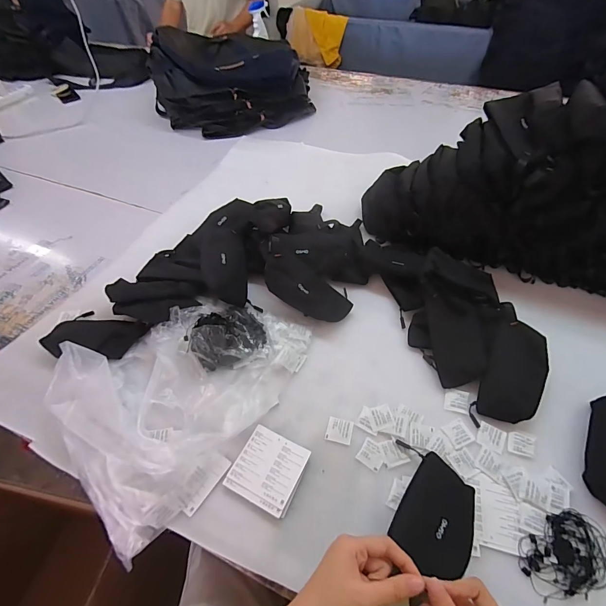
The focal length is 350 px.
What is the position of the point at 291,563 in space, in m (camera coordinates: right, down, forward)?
(-0.016, 0.352, 0.469)

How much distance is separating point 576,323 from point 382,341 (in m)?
0.43

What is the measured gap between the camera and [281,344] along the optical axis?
0.68 m

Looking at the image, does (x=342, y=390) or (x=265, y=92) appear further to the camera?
(x=265, y=92)

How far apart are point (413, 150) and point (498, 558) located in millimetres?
1031

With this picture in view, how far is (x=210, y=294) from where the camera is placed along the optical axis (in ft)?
2.53

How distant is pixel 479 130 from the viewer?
712 millimetres

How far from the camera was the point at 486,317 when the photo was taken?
2.184ft

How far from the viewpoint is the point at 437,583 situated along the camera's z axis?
1.064 feet

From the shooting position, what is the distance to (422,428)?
22.63 inches

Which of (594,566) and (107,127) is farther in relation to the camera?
(107,127)

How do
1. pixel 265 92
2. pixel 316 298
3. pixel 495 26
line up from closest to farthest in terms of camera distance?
pixel 316 298 < pixel 265 92 < pixel 495 26

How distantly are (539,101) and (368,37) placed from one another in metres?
2.22

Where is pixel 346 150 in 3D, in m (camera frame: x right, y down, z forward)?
(0.145, -0.506, 1.152)

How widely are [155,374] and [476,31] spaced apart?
8.480 feet

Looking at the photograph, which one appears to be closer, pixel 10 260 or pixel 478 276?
pixel 478 276

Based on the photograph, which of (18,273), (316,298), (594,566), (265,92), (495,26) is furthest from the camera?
(495,26)

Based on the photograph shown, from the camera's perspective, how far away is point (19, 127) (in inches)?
55.68

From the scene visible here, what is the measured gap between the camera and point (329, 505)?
1.669 ft

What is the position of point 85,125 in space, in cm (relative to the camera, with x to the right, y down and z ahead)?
(-88.6, -72.5, 144.0)

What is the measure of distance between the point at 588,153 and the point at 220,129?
1133 millimetres

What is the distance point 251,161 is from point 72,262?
0.61 m

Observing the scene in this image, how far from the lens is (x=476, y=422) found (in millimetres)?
575
